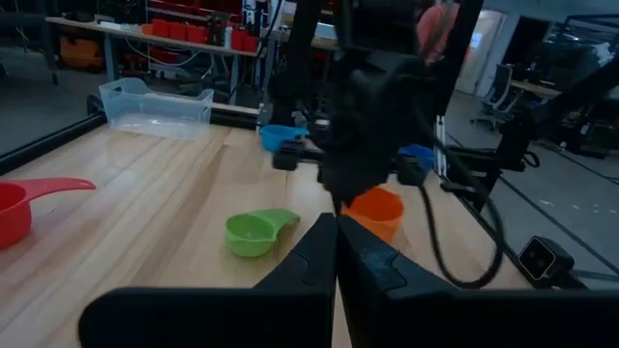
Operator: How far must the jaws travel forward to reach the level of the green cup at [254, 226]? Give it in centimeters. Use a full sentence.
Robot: Moving straight along its axis, the tool tip reaches the level of the green cup at [254, 226] after 24.4 centimeters.
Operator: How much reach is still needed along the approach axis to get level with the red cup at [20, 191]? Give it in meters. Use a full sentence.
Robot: Ignoring sideways offset, the red cup at [20, 191] is ahead of the fingertips along the tool axis by 0.213 meters.
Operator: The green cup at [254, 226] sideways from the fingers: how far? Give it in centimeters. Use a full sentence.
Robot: The left-right offset of the green cup at [254, 226] with respect to the end effector is 8.1 centimeters left.
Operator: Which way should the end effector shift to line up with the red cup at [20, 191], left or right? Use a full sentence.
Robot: With respect to the fingers, the red cup at [20, 191] is located on the left.
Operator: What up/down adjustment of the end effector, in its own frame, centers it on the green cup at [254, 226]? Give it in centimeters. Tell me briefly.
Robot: You'd move 13.3 centimeters down.
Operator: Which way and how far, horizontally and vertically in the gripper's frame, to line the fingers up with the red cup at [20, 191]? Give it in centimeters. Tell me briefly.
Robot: The gripper should go 32.7 centimeters left and 7.5 centimeters down.
